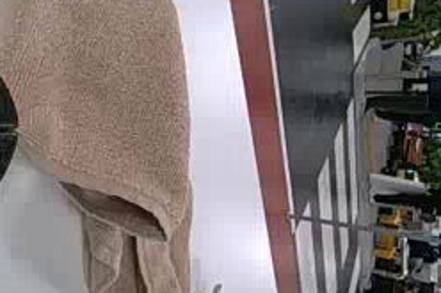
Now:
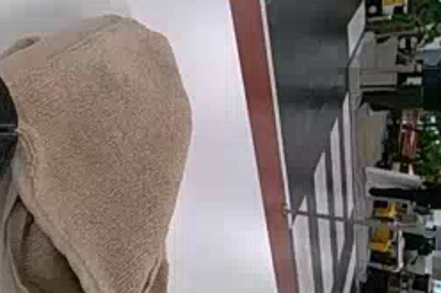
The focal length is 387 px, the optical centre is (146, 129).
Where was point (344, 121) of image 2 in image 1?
[348, 128]
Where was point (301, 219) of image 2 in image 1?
[304, 224]
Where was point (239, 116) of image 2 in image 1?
[239, 116]
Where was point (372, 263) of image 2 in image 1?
[376, 270]
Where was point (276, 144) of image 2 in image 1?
[280, 149]
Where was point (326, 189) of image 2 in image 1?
[330, 195]
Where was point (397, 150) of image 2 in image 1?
[402, 156]
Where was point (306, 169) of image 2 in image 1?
[310, 176]
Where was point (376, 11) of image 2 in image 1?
[381, 17]
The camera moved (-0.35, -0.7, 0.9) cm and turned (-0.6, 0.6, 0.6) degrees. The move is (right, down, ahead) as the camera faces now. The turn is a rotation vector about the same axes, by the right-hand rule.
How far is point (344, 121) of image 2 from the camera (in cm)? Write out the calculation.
Same point in image 1: (348, 128)
Lens distortion: small
Without the rotation = (348, 128) rotated by (0.6, -0.6, -0.6) degrees = (343, 122)
Shift in x = 343 - 344 = -1 px, too small to triangulate
Depth ~ 577.9 cm
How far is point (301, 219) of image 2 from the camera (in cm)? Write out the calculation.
Same point in image 1: (304, 224)
Lens distortion: small
Without the rotation = (304, 224) rotated by (0.6, -0.6, -0.6) degrees = (300, 218)
Shift in x = 300 - 301 = -1 px, too small to triangulate
Depth ~ 400.3 cm
